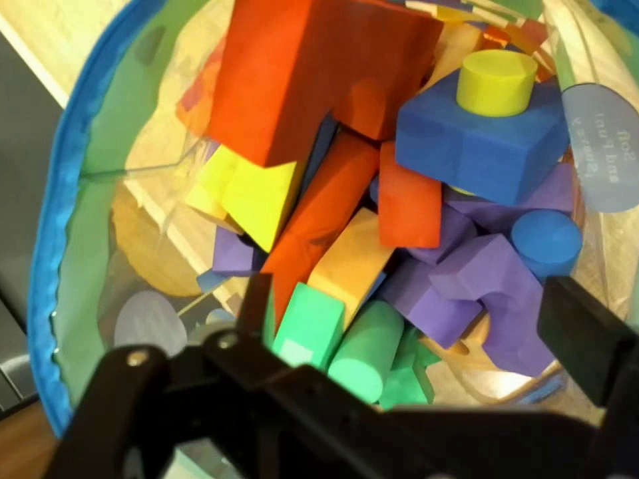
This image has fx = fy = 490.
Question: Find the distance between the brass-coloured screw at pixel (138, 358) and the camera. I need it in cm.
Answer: It's about 10.3 cm away.

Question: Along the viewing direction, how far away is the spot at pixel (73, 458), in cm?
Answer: It's about 7.9 cm away.

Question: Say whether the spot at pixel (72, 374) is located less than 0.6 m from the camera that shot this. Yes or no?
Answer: yes

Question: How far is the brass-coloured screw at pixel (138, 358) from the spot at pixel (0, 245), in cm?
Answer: The distance is about 259.4 cm.

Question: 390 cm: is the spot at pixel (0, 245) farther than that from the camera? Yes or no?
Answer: no

